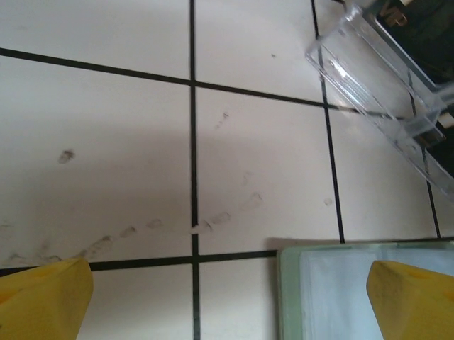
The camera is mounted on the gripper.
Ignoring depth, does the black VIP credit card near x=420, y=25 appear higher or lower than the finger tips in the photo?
higher
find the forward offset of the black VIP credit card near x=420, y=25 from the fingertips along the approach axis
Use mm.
144
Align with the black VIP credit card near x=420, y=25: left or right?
right
